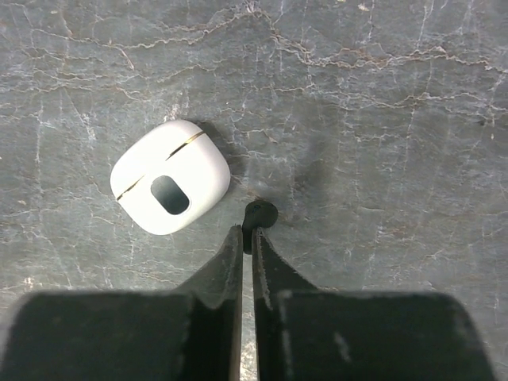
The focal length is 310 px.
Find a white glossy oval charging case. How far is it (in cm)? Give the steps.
Pixel: (171, 176)
Opposite edges: (126, 210), (213, 145)
Span in pixels = sqrt((213 - 126)^2 + (210 - 145)^2) = 109 px
True span ≈ 5.1 cm
Distance = focal length * true span / span in pixels = 310 * 5.1 / 109 = 14.5 cm
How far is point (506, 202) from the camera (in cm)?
14.8
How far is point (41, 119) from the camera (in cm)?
16.0
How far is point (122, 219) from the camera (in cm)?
16.9
